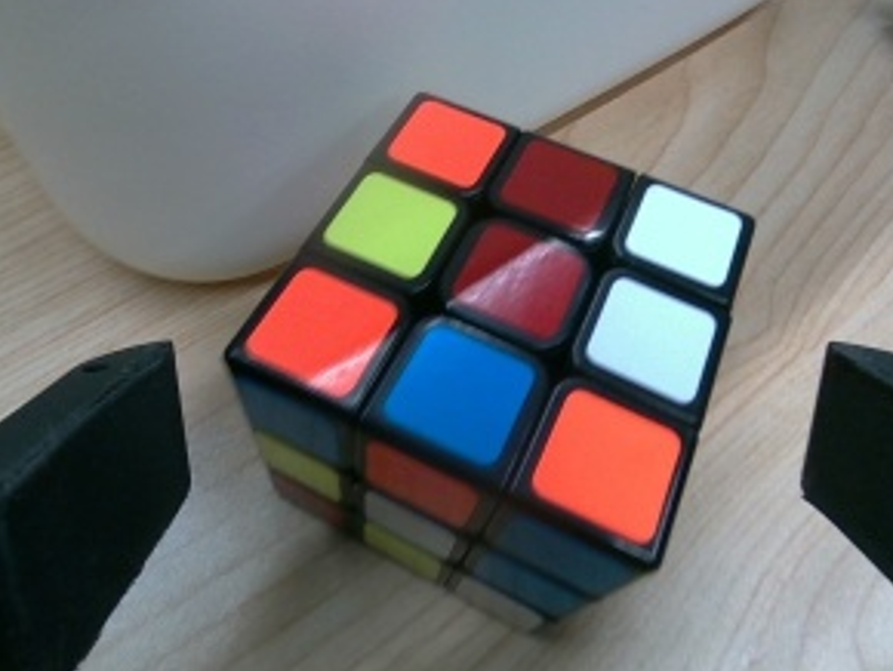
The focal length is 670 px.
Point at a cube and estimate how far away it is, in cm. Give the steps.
Position in the image: (475, 349)
Endpoints: (274, 285), (695, 443)
Apparent size = √((695 − 274)² + (443 − 285)²) = 450 px
True size ≈ 5.5 cm
Depth = focal length × true size ÷ apparent size = 670 × 5.5 ÷ 450 = 8.2 cm
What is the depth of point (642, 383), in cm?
8.2
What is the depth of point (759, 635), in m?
0.122
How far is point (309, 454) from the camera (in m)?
0.094
